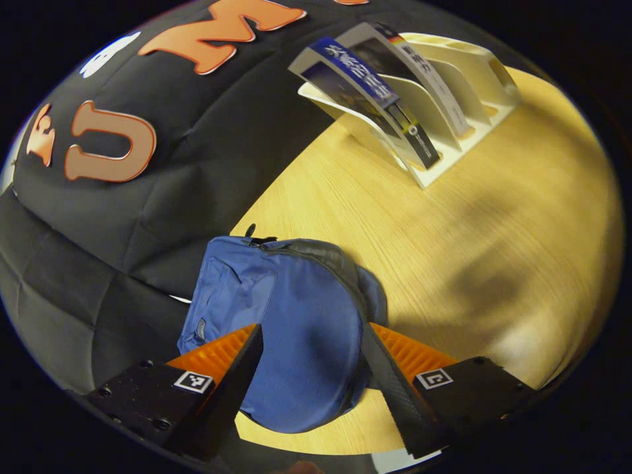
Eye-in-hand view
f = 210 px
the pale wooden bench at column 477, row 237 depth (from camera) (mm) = 174
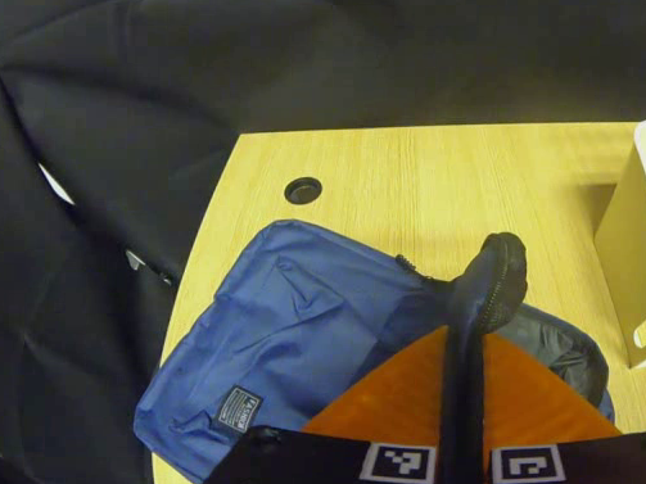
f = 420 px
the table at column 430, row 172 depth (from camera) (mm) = 567
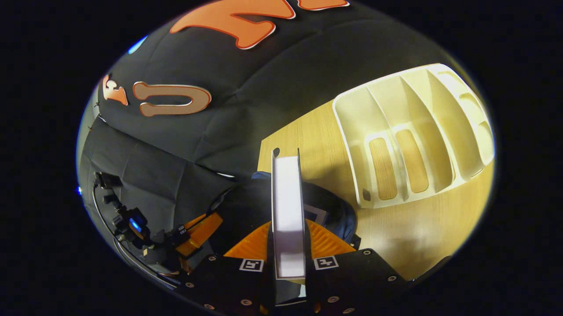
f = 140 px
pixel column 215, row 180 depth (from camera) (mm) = 828
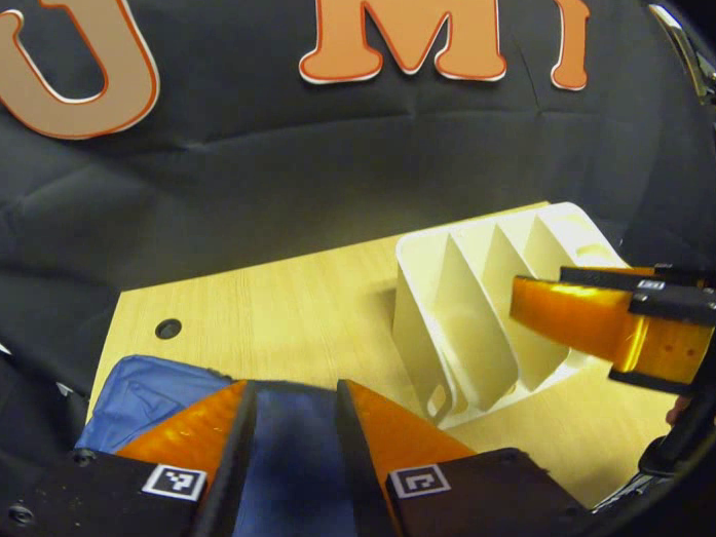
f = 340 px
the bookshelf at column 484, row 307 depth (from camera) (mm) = 386
